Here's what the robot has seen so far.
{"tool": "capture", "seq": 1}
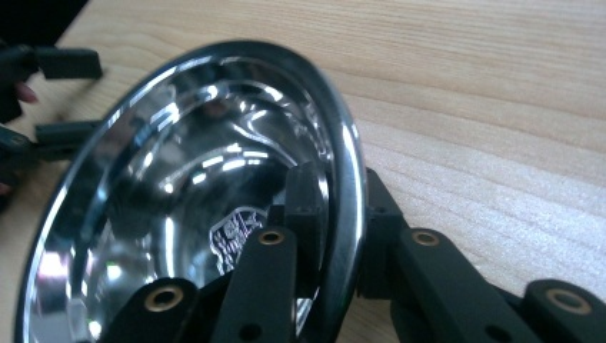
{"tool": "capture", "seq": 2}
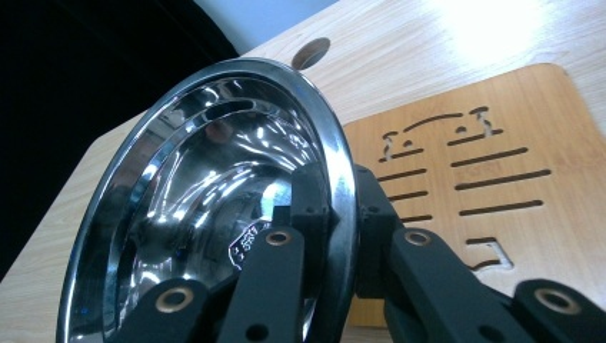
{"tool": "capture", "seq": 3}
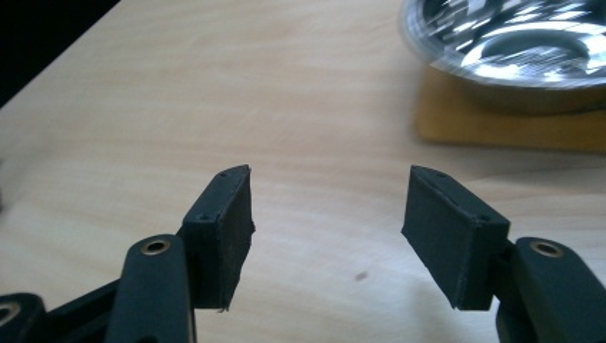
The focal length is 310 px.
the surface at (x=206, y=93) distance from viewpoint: 29 cm
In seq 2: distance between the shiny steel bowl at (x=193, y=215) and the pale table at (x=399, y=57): 20 cm
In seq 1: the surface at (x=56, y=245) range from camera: 15 cm
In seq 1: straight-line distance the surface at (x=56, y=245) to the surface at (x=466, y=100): 20 cm
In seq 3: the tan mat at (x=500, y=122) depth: 17 cm
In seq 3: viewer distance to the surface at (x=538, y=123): 16 cm
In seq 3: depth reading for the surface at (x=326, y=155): 20 cm
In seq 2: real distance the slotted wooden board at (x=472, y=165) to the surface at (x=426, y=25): 15 cm
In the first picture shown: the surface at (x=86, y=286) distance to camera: 15 cm
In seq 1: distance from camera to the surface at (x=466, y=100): 12 cm
